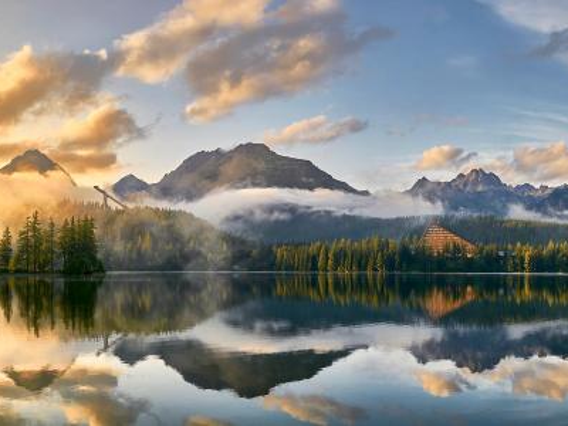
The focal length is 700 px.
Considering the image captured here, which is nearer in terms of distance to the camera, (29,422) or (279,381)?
(29,422)

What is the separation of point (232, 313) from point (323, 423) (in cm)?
4866

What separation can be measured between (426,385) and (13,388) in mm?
18203

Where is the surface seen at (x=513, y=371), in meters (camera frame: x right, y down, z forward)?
(11.80, 8.17, 36.50)

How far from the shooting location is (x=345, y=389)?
30.9 metres

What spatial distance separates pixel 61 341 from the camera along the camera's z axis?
1793 inches

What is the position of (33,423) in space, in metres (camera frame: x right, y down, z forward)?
(-8.48, 7.14, 23.52)

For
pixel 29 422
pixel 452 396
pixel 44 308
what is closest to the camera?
pixel 29 422

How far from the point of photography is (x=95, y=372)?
33.9m

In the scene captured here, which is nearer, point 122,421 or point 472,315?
point 122,421

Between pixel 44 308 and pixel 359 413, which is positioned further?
pixel 44 308

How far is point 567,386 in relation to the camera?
105 ft

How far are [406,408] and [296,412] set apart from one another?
4374 millimetres

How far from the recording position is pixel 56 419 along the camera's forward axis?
24172mm

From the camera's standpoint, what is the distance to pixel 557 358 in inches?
1618

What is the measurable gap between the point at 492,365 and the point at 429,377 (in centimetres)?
558

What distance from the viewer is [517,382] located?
33.2 meters

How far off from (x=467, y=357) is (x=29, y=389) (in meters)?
24.9

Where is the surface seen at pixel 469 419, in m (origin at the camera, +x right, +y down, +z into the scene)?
(6.66, 7.44, 25.45)

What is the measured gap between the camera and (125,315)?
65.2 metres

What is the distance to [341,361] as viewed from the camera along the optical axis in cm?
3904

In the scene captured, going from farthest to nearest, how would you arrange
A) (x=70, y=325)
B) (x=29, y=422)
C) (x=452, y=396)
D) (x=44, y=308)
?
(x=44, y=308) → (x=70, y=325) → (x=452, y=396) → (x=29, y=422)

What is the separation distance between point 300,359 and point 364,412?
43.3 ft
